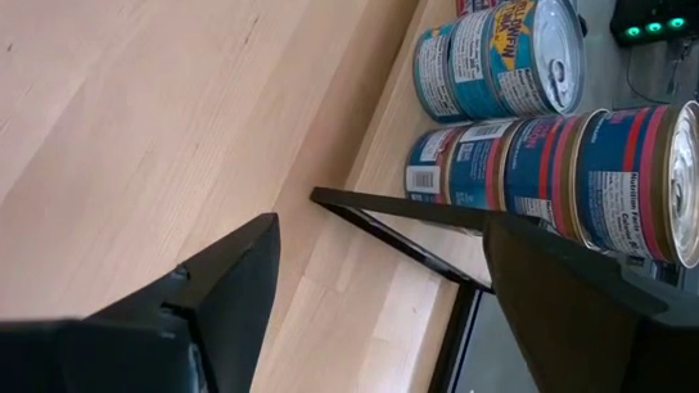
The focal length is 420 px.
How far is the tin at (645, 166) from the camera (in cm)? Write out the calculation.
Real size ≈ 7.6 cm
Endpoints: (645, 108), (645, 257)
Apparent size = 257 − 108 = 149 px
Distance = focal length × real size / apparent size = 420 × 7.6 / 149 = 21.4 cm
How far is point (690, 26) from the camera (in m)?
2.75
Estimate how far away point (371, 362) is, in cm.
35.8
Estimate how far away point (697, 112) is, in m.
0.22
